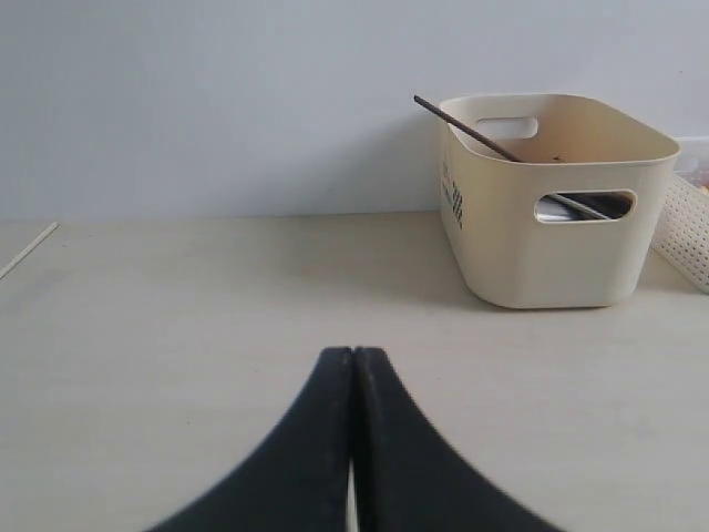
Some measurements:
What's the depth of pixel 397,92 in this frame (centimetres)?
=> I'd estimate 63.3 cm.
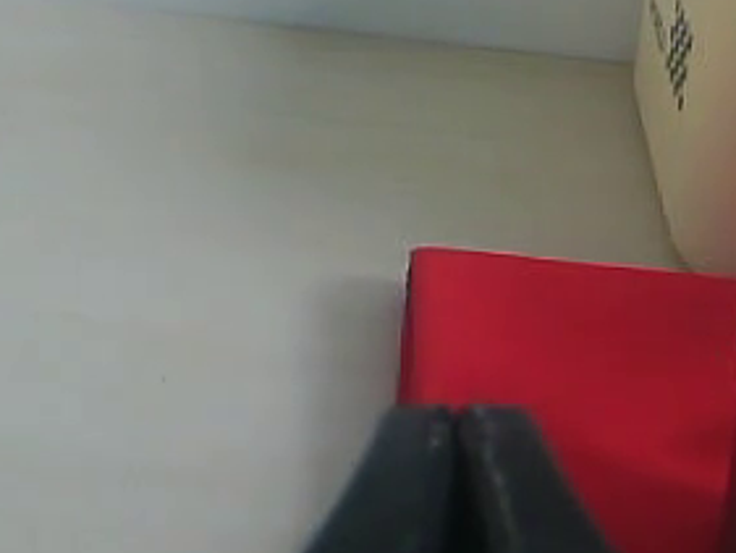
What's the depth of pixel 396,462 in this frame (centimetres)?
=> I'd estimate 10.4 cm.
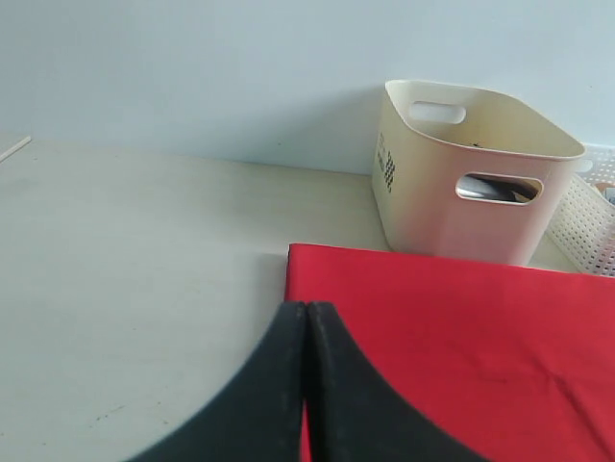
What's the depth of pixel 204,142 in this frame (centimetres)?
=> I'd estimate 67.2 cm.
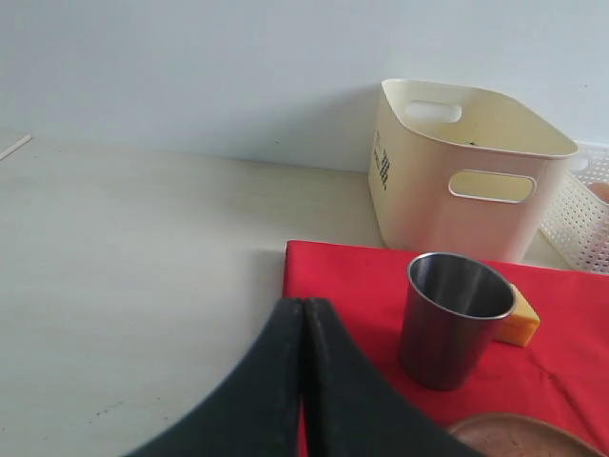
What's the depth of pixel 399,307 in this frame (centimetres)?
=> I'd estimate 41.7 cm.
